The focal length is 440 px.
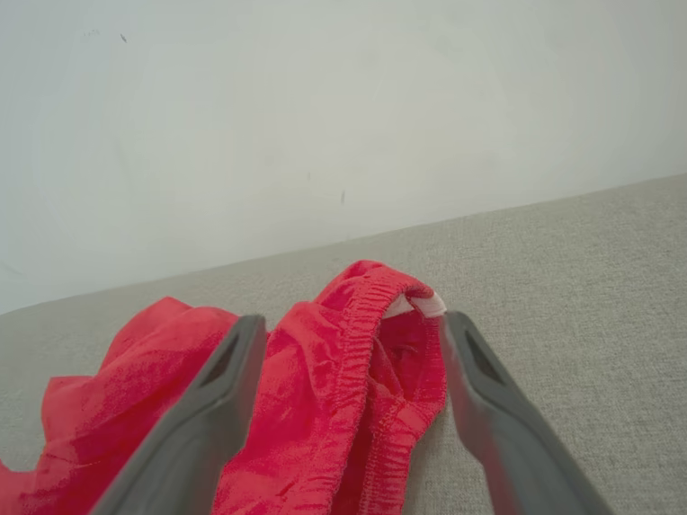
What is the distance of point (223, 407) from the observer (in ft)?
0.270

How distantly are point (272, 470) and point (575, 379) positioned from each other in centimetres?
14.8

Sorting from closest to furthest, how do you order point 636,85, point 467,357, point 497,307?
point 467,357, point 497,307, point 636,85

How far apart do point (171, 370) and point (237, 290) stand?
0.200m

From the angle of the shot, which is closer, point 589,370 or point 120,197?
point 589,370

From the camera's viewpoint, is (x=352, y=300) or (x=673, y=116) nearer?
(x=352, y=300)

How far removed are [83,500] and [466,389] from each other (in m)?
0.214

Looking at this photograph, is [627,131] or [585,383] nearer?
[585,383]

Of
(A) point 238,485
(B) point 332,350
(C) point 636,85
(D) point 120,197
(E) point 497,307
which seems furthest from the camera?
(D) point 120,197

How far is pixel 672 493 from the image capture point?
5.66 inches

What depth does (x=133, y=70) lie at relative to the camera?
58.0cm

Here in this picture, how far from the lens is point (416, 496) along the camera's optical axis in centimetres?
17.5

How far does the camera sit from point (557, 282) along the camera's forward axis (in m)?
0.270

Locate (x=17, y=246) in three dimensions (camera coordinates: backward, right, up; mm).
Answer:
(-739, -527, 16)

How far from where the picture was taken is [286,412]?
0.187 meters

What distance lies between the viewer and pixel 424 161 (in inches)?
21.72

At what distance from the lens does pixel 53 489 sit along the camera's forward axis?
0.657 feet

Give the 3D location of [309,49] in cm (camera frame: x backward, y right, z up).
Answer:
(-52.7, -3.6, 23.1)

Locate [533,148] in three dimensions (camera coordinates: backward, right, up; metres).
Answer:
(-0.518, 0.224, 0.127)

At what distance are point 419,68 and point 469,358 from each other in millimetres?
484

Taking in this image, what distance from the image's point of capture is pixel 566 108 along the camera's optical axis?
0.494 m

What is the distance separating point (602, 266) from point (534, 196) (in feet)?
0.948

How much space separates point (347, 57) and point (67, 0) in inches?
13.39
